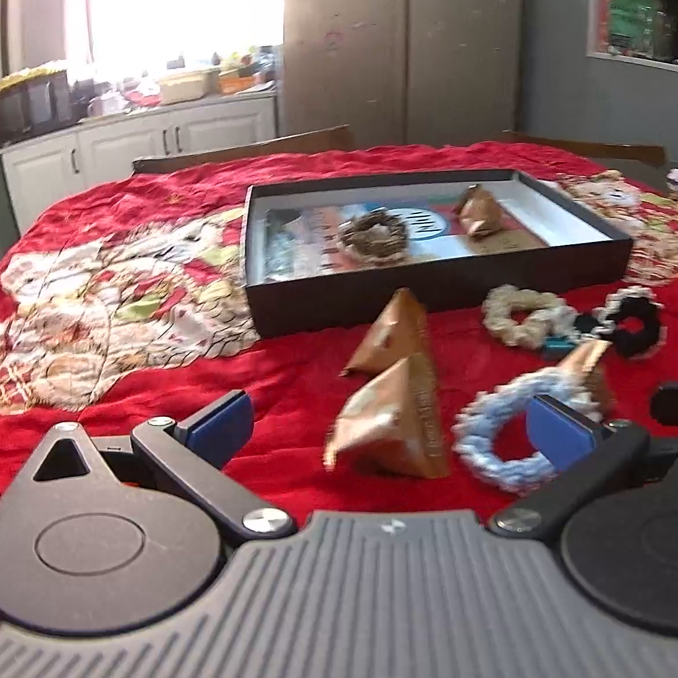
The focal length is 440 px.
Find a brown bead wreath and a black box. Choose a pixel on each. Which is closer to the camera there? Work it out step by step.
Brown bead wreath: at (375, 236), depth ≈ 37.3 cm
Black box: at (596, 255), depth ≈ 32.5 cm
Comparison: 32.5 < 37.3
Answer: black box
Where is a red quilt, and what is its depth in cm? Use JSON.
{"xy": [291, 379], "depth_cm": 24.6}
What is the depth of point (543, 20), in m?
1.361
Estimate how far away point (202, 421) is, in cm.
11.2
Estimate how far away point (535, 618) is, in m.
0.037
